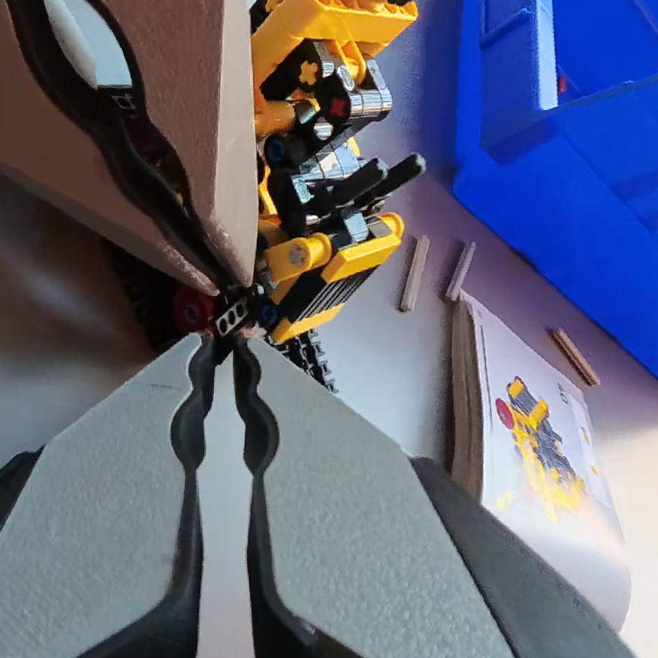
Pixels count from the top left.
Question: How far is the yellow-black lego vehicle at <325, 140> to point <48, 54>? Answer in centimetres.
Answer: Straight line: 6.1 cm.

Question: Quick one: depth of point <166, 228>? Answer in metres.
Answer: Close to 0.120 m.

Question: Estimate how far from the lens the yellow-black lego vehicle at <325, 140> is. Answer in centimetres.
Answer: Around 14.4 cm.

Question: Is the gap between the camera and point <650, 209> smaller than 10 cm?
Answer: Nope

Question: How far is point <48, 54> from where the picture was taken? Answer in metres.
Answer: The depth is 0.105 m.

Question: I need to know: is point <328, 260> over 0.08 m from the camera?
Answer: Yep

